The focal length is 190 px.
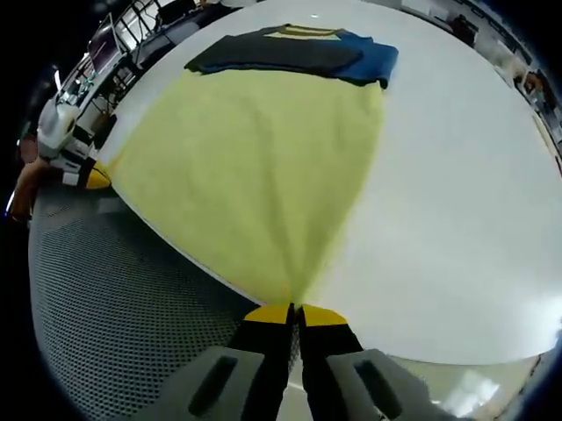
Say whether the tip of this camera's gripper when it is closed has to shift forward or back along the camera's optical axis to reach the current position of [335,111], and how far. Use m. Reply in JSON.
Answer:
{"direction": "forward", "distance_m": 0.023}

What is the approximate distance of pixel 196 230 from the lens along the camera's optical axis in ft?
0.463

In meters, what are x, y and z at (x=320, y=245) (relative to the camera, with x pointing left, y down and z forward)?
(-0.020, 0.017, 0.125)

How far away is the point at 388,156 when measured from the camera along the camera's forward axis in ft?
0.445

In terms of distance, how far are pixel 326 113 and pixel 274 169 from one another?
7.6 cm

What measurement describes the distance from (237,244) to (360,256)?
0.294 ft

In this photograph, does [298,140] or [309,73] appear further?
[309,73]

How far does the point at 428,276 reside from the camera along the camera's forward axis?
11.1 cm

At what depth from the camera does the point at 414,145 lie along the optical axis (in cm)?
13.5

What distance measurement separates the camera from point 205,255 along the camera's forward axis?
0.135 meters

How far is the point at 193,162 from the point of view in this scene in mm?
156

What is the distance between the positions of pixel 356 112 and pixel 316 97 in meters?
0.043

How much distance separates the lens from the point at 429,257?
114 mm

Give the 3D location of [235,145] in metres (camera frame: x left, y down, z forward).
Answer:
(0.050, -0.067, 0.153)

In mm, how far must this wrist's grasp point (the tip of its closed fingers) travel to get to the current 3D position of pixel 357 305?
38

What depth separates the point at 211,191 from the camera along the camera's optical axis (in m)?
0.146

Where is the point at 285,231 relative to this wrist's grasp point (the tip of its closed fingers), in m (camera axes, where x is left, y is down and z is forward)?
(0.015, -0.047, 0.002)

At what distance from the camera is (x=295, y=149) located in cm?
14.6

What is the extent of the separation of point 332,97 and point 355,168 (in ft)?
0.284

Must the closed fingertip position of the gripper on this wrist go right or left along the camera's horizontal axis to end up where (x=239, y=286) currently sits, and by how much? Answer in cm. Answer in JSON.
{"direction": "left", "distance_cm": 5.0}

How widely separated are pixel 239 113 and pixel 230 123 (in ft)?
0.049

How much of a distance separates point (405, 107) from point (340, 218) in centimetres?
15.2

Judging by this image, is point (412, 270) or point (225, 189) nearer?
point (412, 270)

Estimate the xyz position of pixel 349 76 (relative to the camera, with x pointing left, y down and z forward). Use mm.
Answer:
(-67, -163, 156)

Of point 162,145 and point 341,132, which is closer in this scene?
point 341,132
